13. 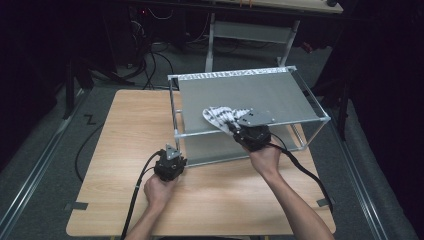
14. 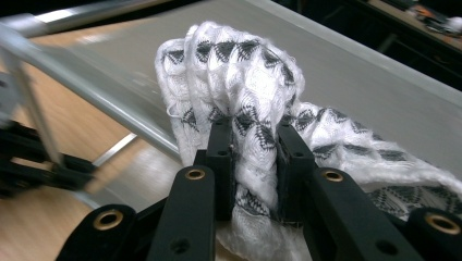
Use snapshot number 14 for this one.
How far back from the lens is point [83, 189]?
10.7 inches.
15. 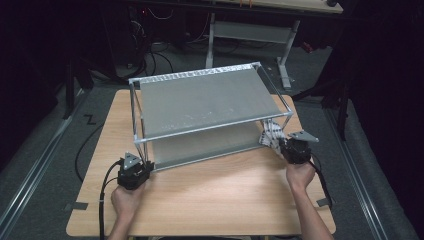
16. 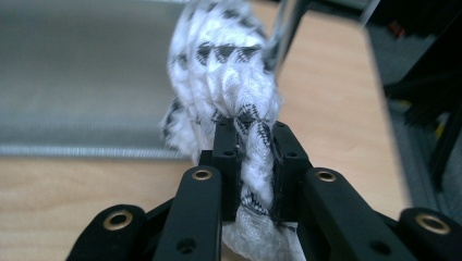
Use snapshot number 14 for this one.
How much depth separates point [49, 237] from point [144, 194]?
2.1 inches.
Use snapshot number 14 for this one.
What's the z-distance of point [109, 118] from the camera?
13.6 inches.
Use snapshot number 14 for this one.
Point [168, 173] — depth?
12.3 inches.
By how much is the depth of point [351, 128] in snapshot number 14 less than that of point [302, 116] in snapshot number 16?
4.1 inches.
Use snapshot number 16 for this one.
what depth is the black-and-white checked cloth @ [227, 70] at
4.2 inches.
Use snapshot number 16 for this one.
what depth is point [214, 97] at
4.3 inches.
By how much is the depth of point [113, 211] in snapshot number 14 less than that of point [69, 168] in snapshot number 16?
4.3 inches.
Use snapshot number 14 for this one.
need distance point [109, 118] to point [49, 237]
6.6 inches.
